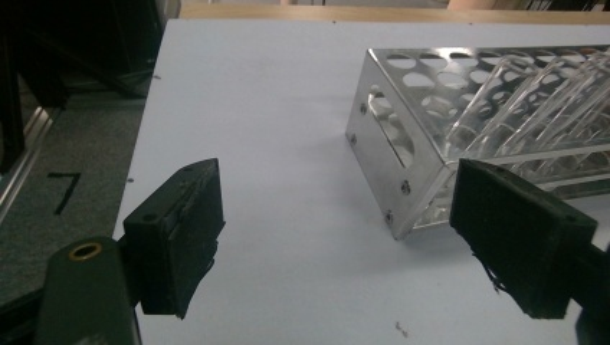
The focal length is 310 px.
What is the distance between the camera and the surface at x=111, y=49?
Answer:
Roughly 121.6 centimetres.
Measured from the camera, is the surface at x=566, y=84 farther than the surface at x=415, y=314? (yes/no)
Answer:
yes
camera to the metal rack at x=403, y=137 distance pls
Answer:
Around 18.4 centimetres.
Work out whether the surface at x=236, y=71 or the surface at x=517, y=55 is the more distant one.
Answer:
The surface at x=236, y=71, I'd say.
